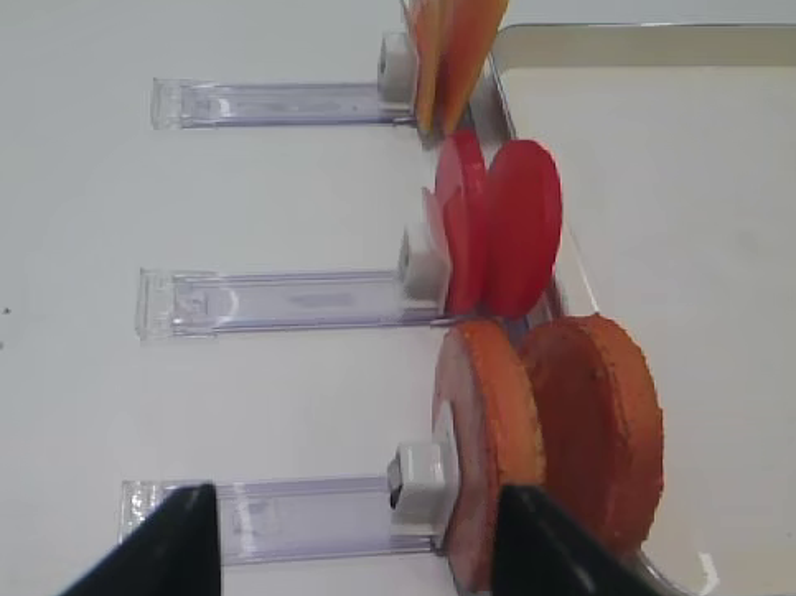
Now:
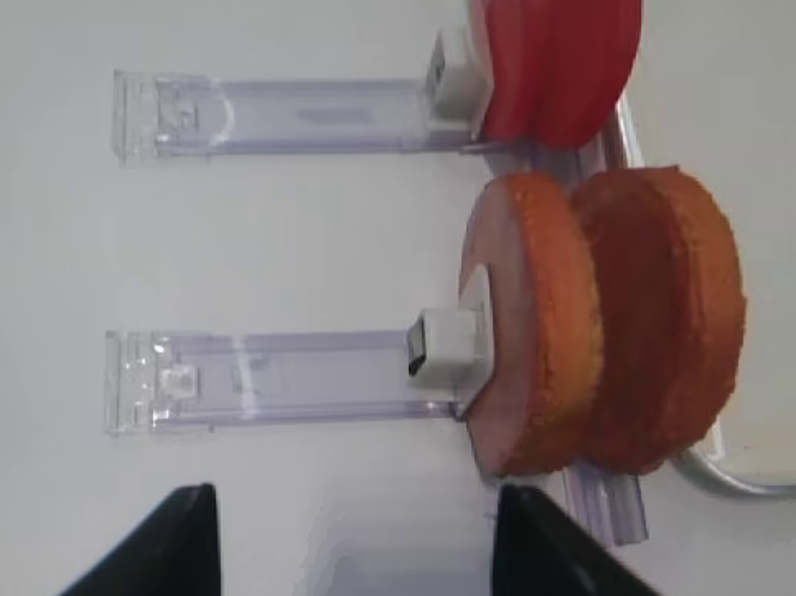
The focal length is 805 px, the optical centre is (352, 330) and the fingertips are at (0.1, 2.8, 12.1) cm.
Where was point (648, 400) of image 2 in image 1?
[594, 506]
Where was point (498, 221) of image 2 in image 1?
[454, 359]
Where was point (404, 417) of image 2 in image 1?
[390, 552]
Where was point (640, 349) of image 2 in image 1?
[583, 463]
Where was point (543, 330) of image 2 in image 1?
[491, 436]
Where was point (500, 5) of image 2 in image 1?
[452, 205]
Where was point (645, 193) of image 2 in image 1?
[572, 333]
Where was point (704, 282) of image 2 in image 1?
[623, 395]
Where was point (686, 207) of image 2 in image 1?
[604, 339]
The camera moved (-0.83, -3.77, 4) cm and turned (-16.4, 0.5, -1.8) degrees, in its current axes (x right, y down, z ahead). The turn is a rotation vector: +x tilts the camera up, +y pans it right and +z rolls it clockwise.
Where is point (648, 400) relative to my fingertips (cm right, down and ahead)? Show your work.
Same point in image 1: (594, 506)
Lens distortion: small
With the camera's turn undone = (594, 506) rotated by (16.4, -0.5, 1.8) degrees = (579, 280)
Shift in y = 280 - 400 = -120 px
Pixels from centre = 280 - 330 = -50 px
Depth = (focal length * move down - pixels from centre * move ahead) / shift = (805 * (-3.77) - (-50) * 4) / (-120) = (-3034.85 - (-200)) / (-120) = -2834.85 / (-120) = 23.6 cm
Right of the camera = (x - centre x) * depth / focal length = (648 - 352) * 23.6 / 805 = 8.7 cm
Down from the camera = (y - centre y) * depth / focal length = (400 - 330) * 23.6 / 805 = 2.1 cm
From the fingertips = (right, down, depth) - fingertips = (8.7, 2.1, 23.6) - (0.1, 2.8, 12.1) = (8.6, -0.7, 11.5) cm
Would the fingertips close on that exact spot? no
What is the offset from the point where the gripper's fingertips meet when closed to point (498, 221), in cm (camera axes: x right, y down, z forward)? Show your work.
Same point in image 1: (454, 359)
Lens distortion: small
With the camera's turn undone = (454, 359) rotated by (16.4, -0.5, 1.8) degrees = (453, 128)
Shift in y = 128 - 221 = -93 px
Pixels from centre = 128 - 330 = -202 px
Depth = (focal length * move down - pixels from centre * move ahead) / shift = (805 * (-3.77) - (-202) * 4) / (-93) = (-3034.85 - (-808)) / (-93) = -2226.85 / (-93) = 23.9 cm
Right of the camera = (x - centre x) * depth / focal length = (498 - 352) * 23.9 / 805 = 4.3 cm
Down from the camera = (y - centre y) * depth / focal length = (221 - 330) * 23.9 / 805 = -3.2 cm
From the fingertips = (right, down, depth) - fingertips = (4.3, -3.2, 23.9) - (0.1, 2.8, 12.1) = (4.2, -6.0, 11.8) cm
Would the fingertips close on that exact spot? no
